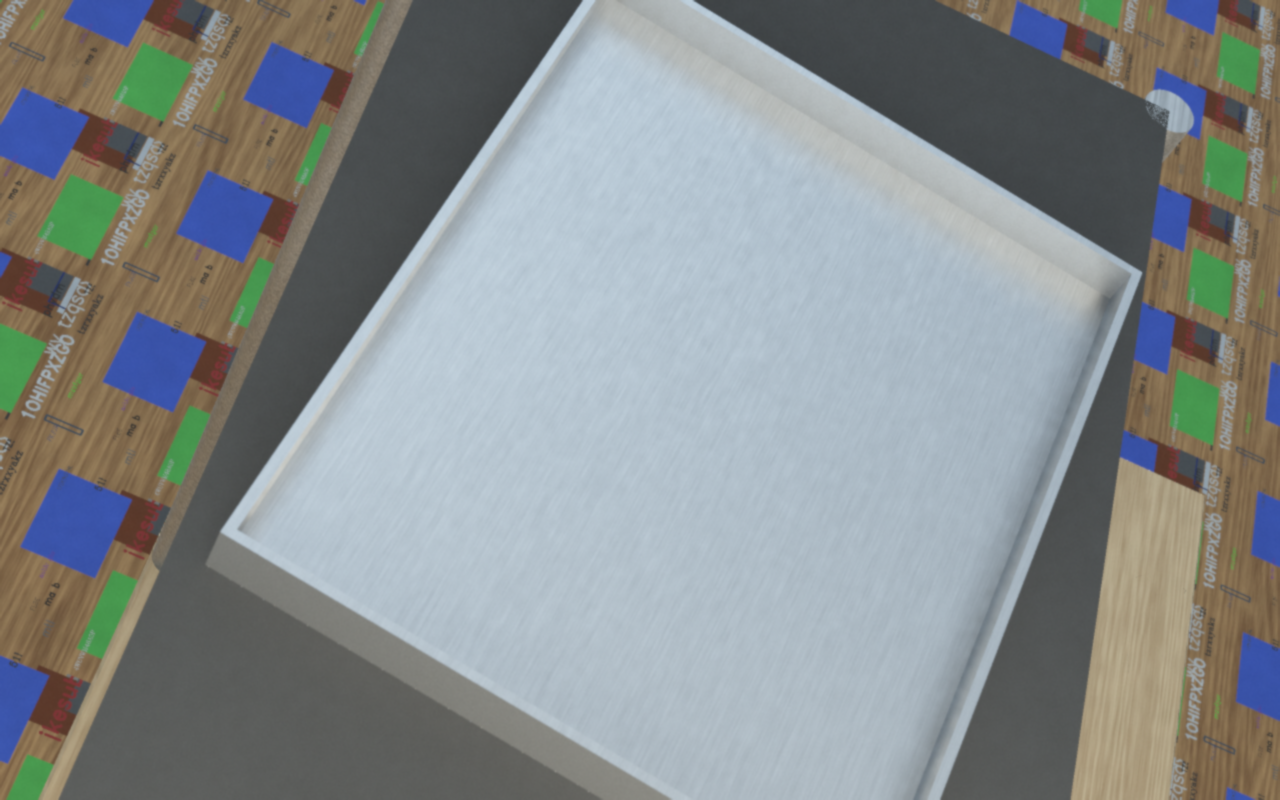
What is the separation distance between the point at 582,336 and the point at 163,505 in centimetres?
159.8

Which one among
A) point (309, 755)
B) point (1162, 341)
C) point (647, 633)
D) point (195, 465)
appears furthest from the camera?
point (1162, 341)

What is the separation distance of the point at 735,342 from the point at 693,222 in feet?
0.164

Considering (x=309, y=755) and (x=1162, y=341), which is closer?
(x=309, y=755)

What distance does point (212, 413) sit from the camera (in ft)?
4.265

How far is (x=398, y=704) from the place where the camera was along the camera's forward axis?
73.5 centimetres

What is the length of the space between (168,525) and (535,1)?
555 mm

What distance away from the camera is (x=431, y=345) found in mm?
808

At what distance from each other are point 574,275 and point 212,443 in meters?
0.508

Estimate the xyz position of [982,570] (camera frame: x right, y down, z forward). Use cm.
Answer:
(11.3, 5.6, 83.9)

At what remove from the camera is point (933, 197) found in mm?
929

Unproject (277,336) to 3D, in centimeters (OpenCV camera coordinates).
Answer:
(-11.3, -2.0, 79.2)

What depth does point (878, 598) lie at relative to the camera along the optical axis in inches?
32.17

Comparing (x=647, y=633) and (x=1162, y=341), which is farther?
(x=1162, y=341)

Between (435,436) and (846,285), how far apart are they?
0.577 feet

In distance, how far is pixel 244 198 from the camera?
8.542 feet

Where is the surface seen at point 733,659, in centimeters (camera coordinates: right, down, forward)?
(2.9, 8.0, 78.3)

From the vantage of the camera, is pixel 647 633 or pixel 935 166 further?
pixel 935 166

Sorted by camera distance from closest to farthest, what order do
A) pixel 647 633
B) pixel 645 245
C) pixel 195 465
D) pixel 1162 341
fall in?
pixel 647 633, pixel 645 245, pixel 195 465, pixel 1162 341

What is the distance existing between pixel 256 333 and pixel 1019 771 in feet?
1.801

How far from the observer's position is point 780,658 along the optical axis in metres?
0.790

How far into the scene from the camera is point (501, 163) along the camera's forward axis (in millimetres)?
862

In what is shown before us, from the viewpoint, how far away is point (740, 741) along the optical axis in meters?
0.768
